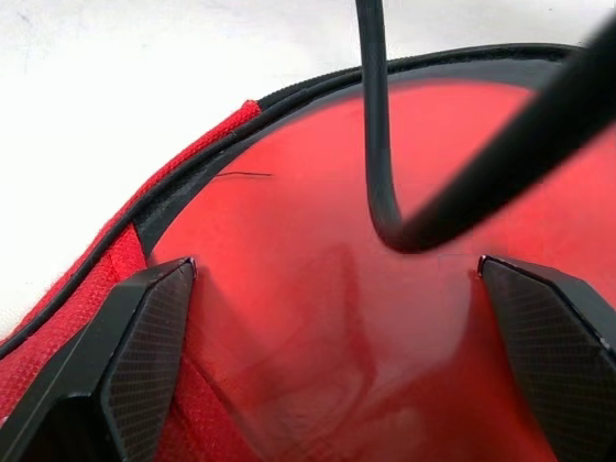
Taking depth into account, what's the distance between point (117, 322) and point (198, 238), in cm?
~4.4 centimeters
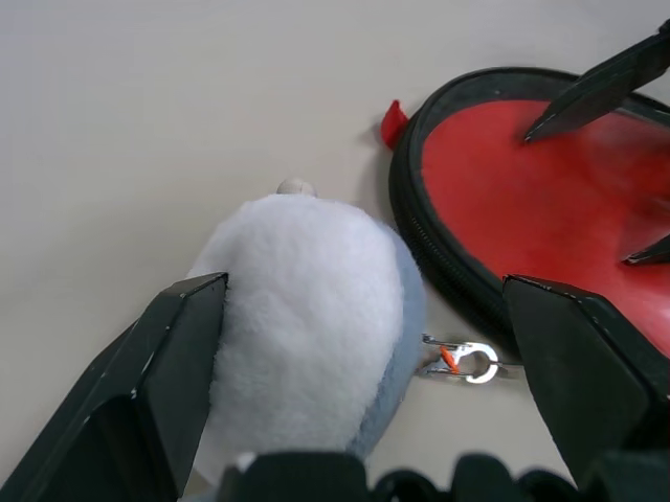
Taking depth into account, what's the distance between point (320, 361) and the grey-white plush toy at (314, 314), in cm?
~1.0 centimeters
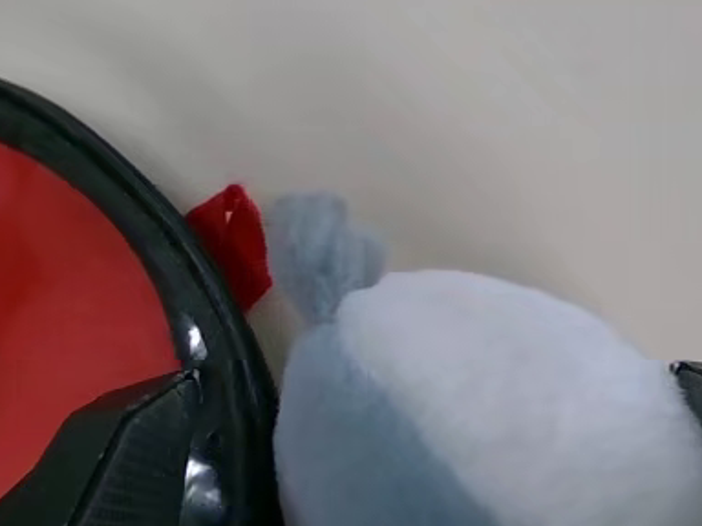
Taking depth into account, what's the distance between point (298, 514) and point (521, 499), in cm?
~3.4 centimeters
